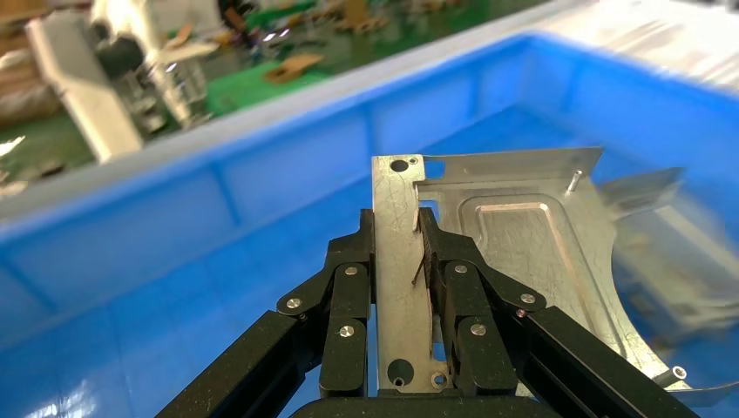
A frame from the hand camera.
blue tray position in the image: (174, 245)
